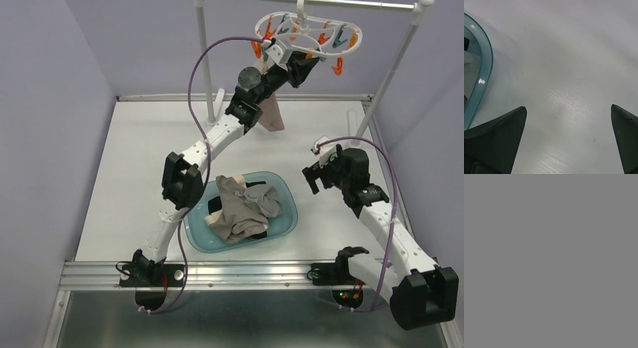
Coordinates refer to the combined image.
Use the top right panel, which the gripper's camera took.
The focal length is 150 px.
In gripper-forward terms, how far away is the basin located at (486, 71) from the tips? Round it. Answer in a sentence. In the gripper's forward direction, the gap from the tips to the basin located at (486, 71) measures 6 cm.
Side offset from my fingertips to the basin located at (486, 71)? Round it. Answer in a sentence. Laterally, the basin located at (486, 71) lies away from the gripper tips by 11 cm to the left.
